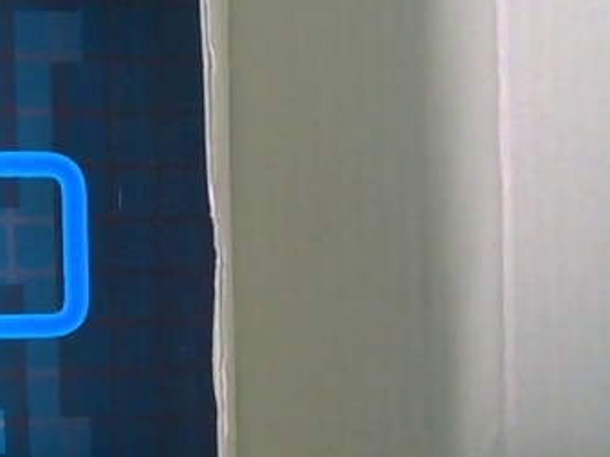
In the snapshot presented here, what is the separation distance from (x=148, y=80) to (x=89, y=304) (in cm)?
16.6

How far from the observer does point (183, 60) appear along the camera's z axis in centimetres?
49.5

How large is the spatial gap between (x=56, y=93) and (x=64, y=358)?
0.624ft

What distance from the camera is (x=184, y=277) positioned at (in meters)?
0.510

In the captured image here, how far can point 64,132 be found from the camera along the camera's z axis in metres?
0.481

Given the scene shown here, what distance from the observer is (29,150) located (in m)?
0.476

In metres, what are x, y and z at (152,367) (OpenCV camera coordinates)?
(-0.114, 0.103, 0.510)

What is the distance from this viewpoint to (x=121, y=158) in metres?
0.491

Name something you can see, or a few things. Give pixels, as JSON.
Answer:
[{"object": "green panel", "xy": [367, 199]}]

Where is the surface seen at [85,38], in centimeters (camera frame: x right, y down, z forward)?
(-15.2, -13.1, 47.8)

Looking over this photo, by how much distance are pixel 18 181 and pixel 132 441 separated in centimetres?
21.0

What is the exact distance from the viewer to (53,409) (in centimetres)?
49.6

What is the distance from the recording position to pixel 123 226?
0.496 meters

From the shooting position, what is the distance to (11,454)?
49.2 centimetres
